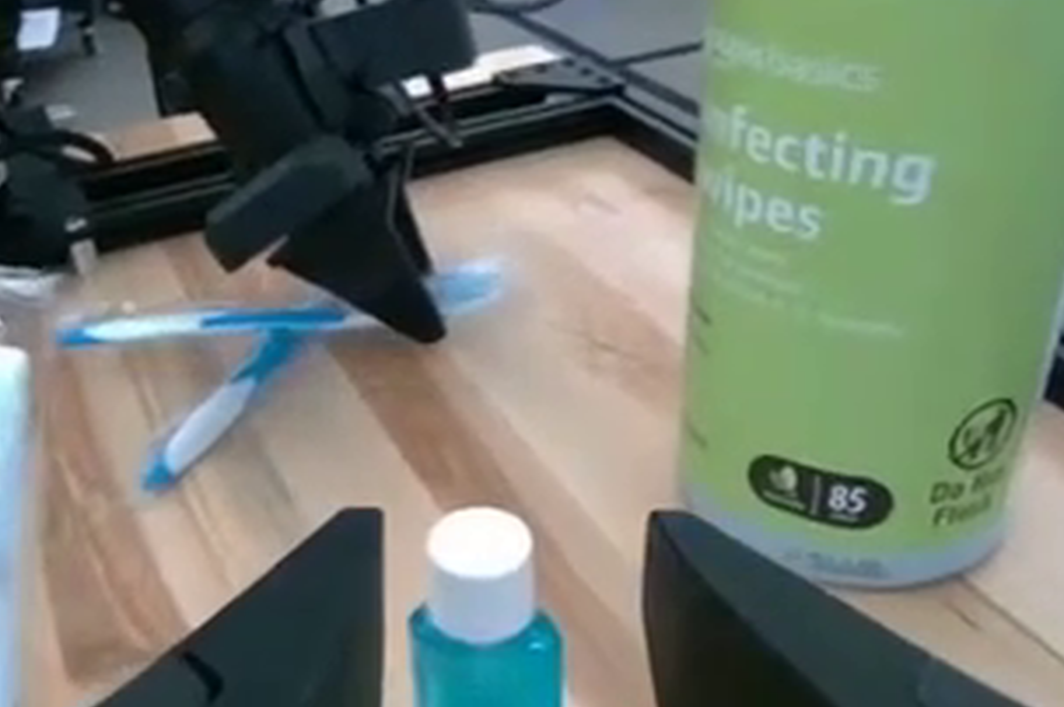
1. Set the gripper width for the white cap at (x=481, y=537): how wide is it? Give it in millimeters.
Around 21 millimeters
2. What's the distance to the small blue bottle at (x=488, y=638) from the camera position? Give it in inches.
Around 10 inches
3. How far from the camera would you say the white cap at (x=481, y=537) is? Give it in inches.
Around 10 inches
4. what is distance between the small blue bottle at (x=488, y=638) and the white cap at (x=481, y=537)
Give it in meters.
Around 0.02 meters
